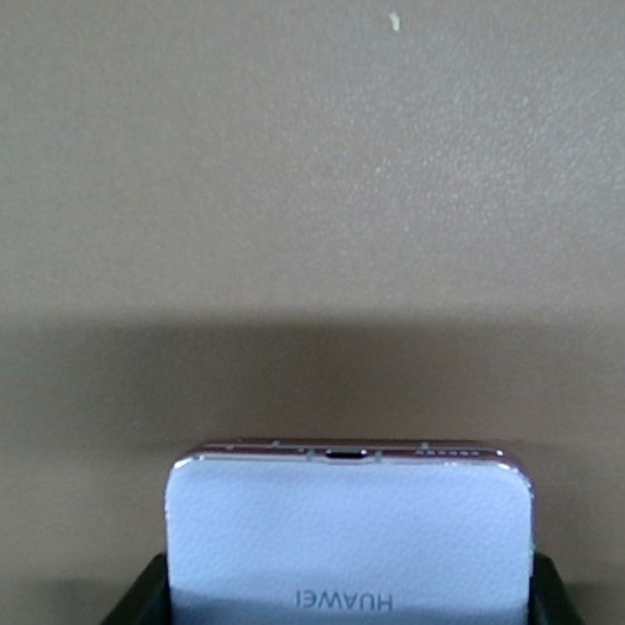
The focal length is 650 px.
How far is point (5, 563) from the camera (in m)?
0.15
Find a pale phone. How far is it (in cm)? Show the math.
Location: (348, 577)
Endpoints: (170, 584), (528, 584)
Apparent size = 528 - 170 = 358 px
True size ≈ 7.0 cm
Distance = focal length × true size / apparent size = 650 × 7.0 / 358 = 12.7 cm
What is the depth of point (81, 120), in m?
0.14
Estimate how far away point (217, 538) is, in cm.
12.7
